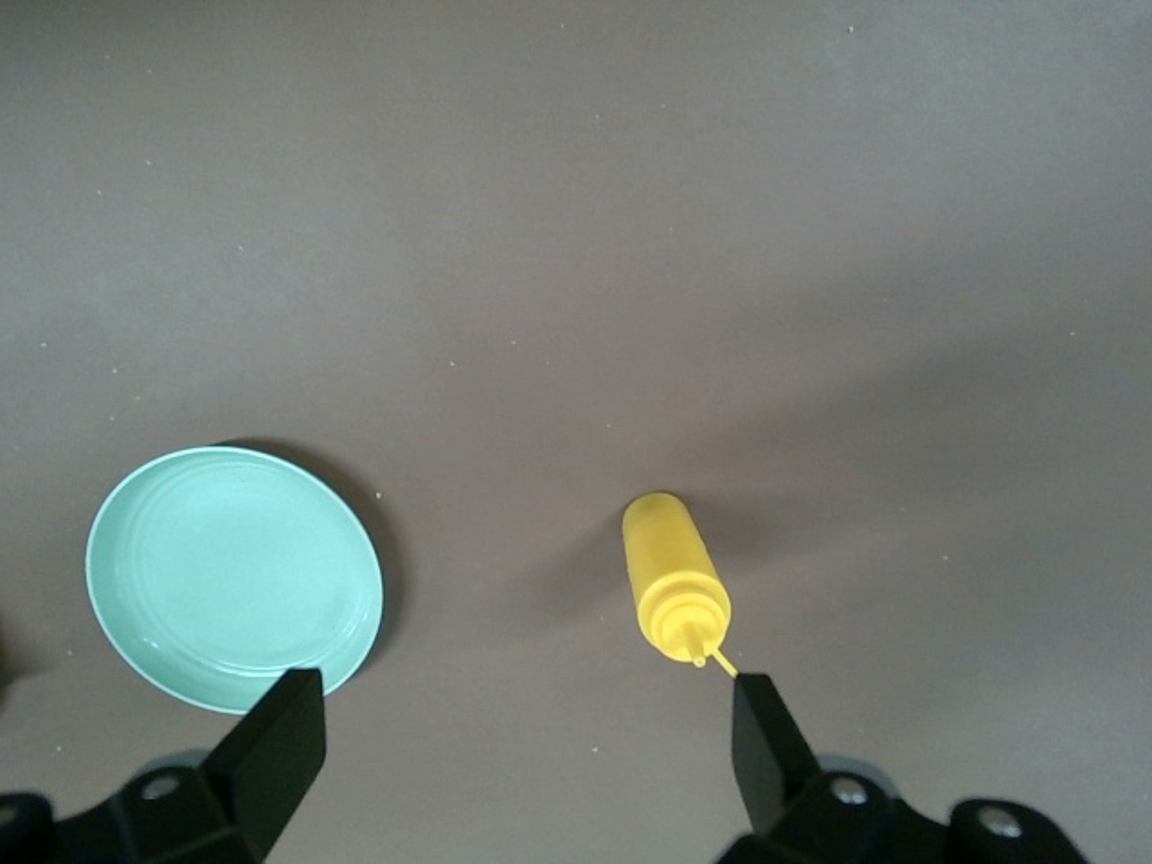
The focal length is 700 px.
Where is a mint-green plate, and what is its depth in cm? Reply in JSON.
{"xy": [234, 575], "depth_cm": 48.8}
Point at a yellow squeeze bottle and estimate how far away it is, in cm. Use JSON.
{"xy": [677, 589], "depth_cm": 34.6}
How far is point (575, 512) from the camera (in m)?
0.485
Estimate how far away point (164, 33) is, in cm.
40.9
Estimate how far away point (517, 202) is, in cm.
43.4
